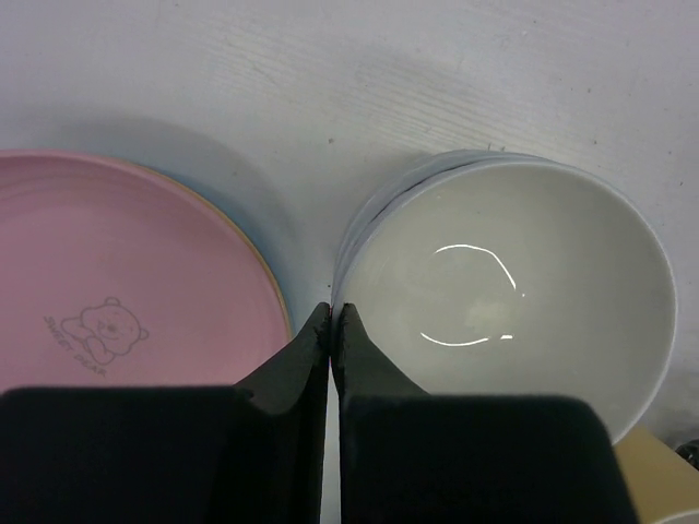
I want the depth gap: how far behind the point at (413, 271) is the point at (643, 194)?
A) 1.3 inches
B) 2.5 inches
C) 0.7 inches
B) 2.5 inches

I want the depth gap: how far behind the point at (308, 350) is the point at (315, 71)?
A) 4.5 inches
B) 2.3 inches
A) 4.5 inches

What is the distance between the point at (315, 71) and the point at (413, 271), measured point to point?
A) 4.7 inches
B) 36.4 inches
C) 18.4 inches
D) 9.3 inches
A) 4.7 inches

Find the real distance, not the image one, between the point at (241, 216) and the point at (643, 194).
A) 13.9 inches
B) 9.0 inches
B) 9.0 inches

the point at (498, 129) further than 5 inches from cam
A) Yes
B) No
A) Yes

